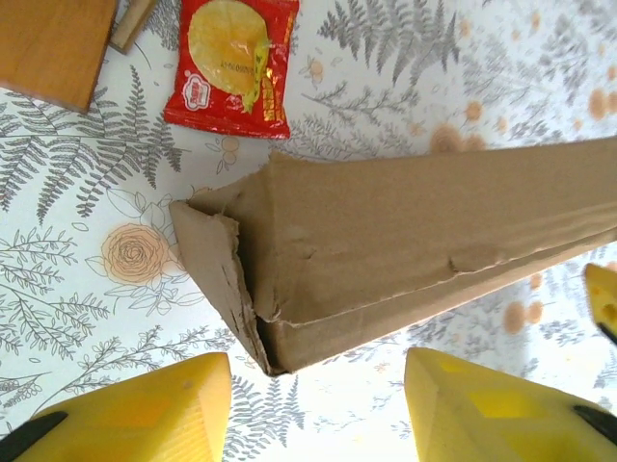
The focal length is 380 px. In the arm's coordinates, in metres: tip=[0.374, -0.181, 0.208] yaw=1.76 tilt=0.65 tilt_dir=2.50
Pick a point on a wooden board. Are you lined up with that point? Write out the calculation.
Wooden board: pixel (52, 38)
Where the gripper would land if lowered vertically: (274, 338)
Gap right in the image ≈ -0.070 m
Gap up in the image ≈ 0.139 m
Image right, in the arm's axes = (cos(yaw), sin(yaw)) = (cos(1.76), sin(1.76)) = (-0.188, 0.982)
Image up, in the arm's axes = (-sin(yaw), cos(yaw)) = (-0.982, -0.188)
Move = gap right × image right + gap up × image up = -0.070 × (-0.188, 0.982) + 0.139 × (-0.982, -0.188) = (-0.123, -0.095) m
Target = tip + move = (0.374, -0.181) + (-0.123, -0.095) = (0.251, -0.276) m
Length of the move = √((-0.123)² + (-0.095)²) = 0.155 m
Lined up (within 0.02 m)? 0.155 ≥ 0.02, so no
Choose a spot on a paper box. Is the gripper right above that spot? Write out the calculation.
Paper box: pixel (318, 259)
Where the gripper would land if lowered vertically: (274, 338)
Gap right in the image ≈ 0.011 m
Gap up in the image ≈ 0.025 m
Image right, in the arm's axes = (cos(yaw), sin(yaw)) = (cos(1.76), sin(1.76)) = (-0.188, 0.982)
Image up, in the arm's axes = (-sin(yaw), cos(yaw)) = (-0.982, -0.188)
Move = gap right × image right + gap up × image up = 0.011 × (-0.188, 0.982) + 0.025 × (-0.982, -0.188) = (-0.027, 0.006) m
Target = tip + move = (0.374, -0.181) + (-0.027, 0.006) = (0.347, -0.175) m
Length of the move = √((-0.027)² + 0.006²) = 0.028 m
Lined up (within 0.02 m)? 0.028 ≥ 0.02, so no
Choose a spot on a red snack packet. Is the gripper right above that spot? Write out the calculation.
Red snack packet: pixel (234, 40)
Where the gripper would land if lowered vertically: (274, 338)
Gap right in the image ≈ 0.031 m, ignoring height (the point only appears left of the landing spot because of the viewpoint)
Gap up in the image ≈ 0.159 m
Image right, in the arm's axes = (cos(yaw), sin(yaw)) = (cos(1.76), sin(1.76)) = (-0.188, 0.982)
Image up, in the arm's axes = (-sin(yaw), cos(yaw)) = (-0.982, -0.188)
Move = gap right × image right + gap up × image up = 0.031 × (-0.188, 0.982) + 0.159 × (-0.982, -0.188) = (-0.162, 0.001) m
Target = tip + move = (0.374, -0.181) + (-0.162, 0.001) = (0.212, -0.180) m
Length of the move = √((-0.162)² + 0.001²) = 0.162 m
Lined up (within 0.02 m)? 0.162 ≥ 0.02, so no
